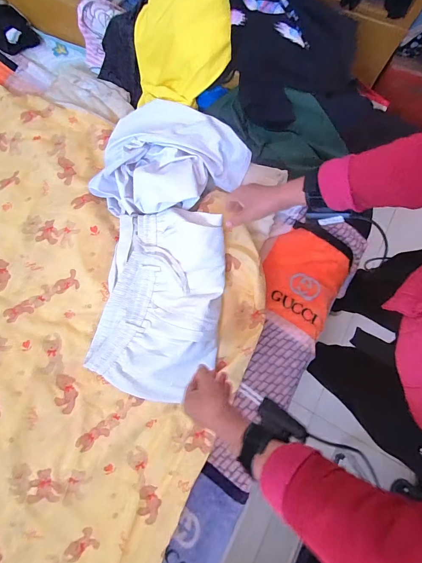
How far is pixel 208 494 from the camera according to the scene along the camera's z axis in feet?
2.44

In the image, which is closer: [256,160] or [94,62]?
[256,160]

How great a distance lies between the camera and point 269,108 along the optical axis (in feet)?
2.19

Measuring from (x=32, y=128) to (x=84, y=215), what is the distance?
1.038ft

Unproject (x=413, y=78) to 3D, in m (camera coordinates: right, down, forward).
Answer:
(0.810, -0.820, 1.127)

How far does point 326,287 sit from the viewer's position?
0.77m

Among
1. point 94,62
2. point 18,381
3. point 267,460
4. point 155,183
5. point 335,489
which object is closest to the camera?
point 335,489

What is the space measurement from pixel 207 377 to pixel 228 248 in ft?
0.87

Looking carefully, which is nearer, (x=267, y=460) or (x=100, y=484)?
(x=267, y=460)

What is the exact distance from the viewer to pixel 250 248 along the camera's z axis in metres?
0.69

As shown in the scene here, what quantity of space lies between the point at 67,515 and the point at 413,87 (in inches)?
68.92

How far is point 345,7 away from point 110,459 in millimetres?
1522

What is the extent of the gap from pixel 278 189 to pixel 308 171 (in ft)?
0.77

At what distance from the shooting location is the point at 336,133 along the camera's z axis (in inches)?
25.33

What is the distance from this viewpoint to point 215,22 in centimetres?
59.9

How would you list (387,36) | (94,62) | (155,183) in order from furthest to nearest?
(387,36), (94,62), (155,183)

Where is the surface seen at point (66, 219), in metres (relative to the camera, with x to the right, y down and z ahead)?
(-0.356, -0.159, 0.725)

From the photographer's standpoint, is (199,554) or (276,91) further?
(199,554)

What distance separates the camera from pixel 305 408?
125.6 cm

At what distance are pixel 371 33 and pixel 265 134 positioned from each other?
0.76m

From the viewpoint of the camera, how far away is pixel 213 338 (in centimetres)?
67.4

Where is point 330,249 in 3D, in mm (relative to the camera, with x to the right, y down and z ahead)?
(300, -92, 773)

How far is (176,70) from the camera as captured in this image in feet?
2.21
